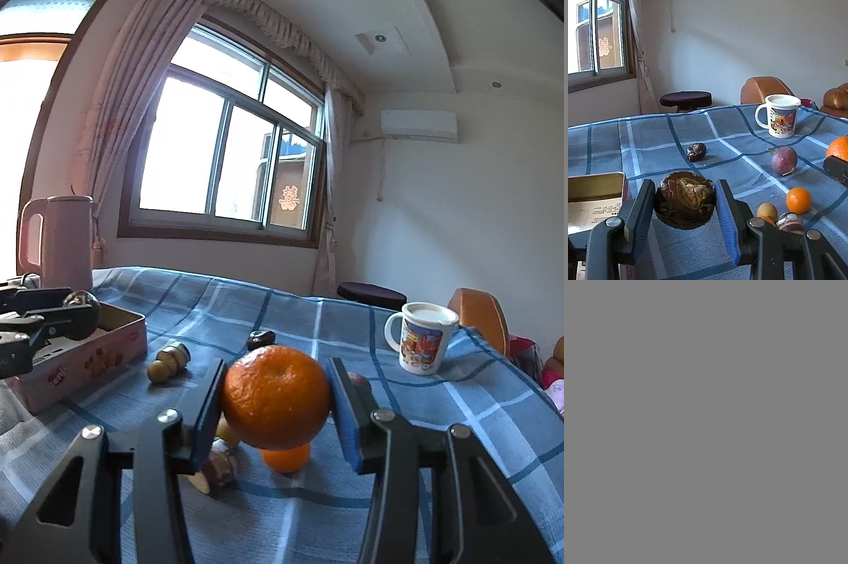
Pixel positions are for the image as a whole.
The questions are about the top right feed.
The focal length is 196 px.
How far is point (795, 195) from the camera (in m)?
0.217
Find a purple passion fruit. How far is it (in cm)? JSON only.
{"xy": [784, 160], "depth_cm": 29.2}
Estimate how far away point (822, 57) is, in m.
2.019
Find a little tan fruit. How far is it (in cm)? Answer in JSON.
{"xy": [766, 211], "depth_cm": 20.7}
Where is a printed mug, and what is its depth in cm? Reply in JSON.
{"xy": [780, 115], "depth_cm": 44.4}
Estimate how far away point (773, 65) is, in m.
2.269
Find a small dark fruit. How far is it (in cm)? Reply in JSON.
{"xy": [695, 152], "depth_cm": 38.4}
